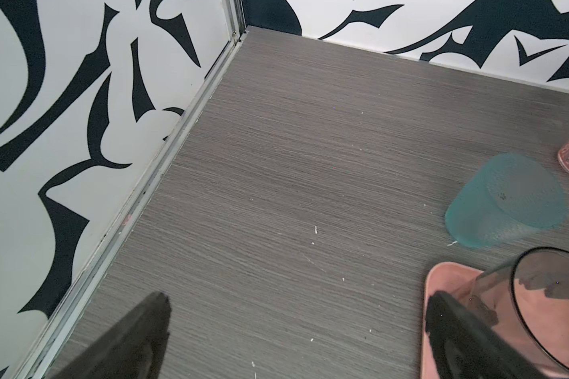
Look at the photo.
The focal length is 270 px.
Distance from the fingertips to the short green faceted tumbler at column 511, row 201: 283 millimeters.
